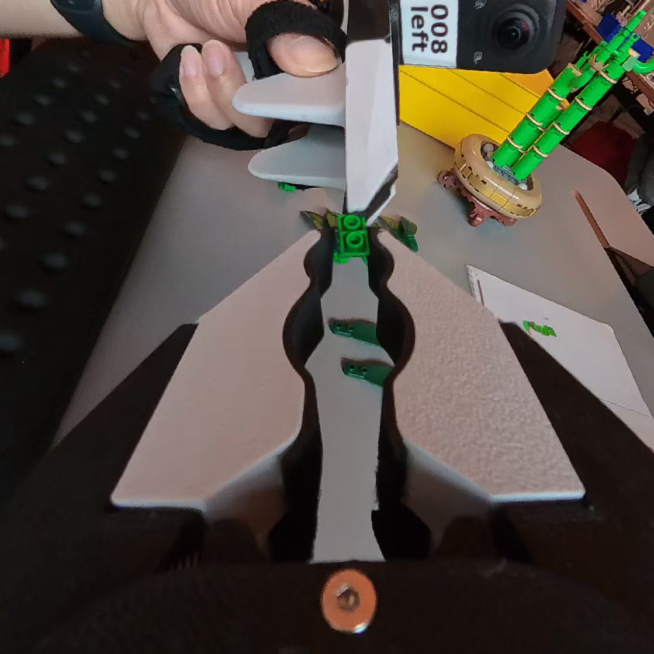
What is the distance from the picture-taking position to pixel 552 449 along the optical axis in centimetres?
7.1

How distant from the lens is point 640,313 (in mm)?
517

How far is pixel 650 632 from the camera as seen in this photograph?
0.051 meters

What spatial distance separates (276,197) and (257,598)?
1.010 ft

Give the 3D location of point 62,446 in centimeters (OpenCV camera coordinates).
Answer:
(-4.0, 1.7, 7.7)

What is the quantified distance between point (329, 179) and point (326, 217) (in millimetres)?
169

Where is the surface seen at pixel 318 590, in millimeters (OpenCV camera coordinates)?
(0, 28, 55)

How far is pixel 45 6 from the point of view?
24.2 centimetres

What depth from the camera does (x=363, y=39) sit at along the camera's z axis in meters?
0.150

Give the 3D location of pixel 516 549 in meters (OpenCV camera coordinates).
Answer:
(0.025, 0.028, 0.062)

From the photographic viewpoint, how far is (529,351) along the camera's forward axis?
8.7cm

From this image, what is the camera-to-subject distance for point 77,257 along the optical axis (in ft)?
0.711

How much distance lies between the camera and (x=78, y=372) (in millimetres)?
202

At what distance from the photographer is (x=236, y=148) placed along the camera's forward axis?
243 mm
